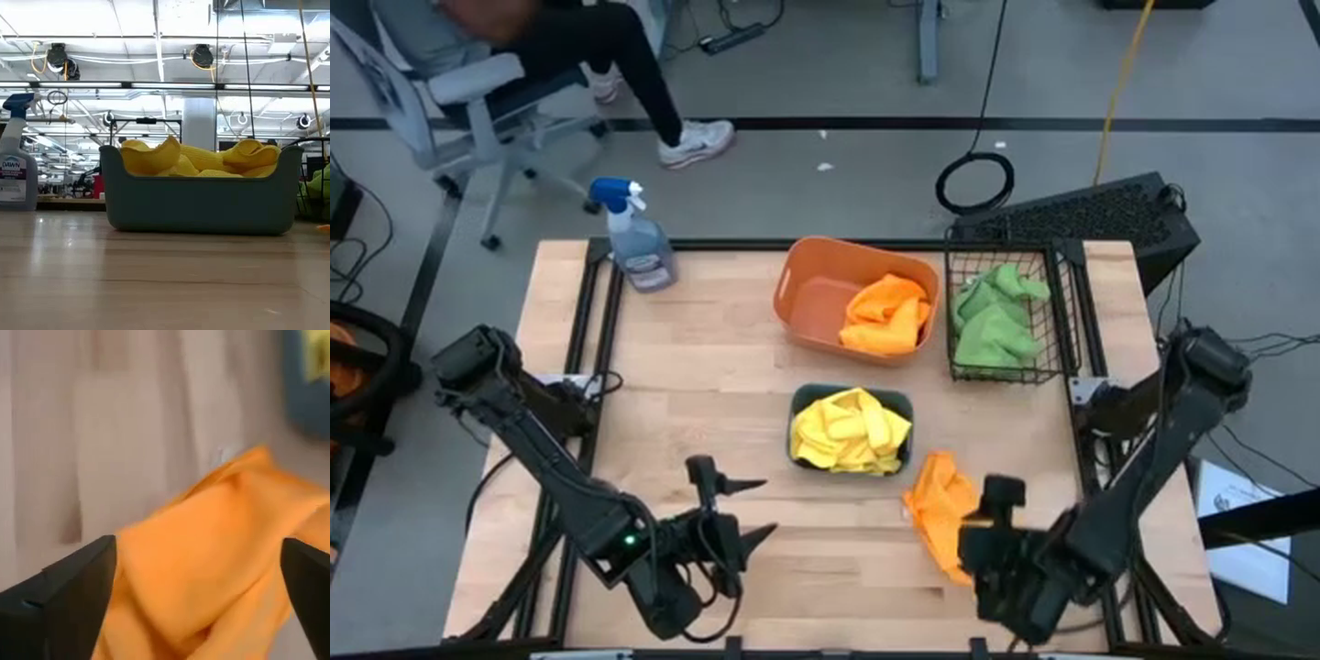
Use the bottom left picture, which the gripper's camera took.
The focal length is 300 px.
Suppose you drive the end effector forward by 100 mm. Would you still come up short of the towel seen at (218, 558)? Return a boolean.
False

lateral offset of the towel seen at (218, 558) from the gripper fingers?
16 mm right.

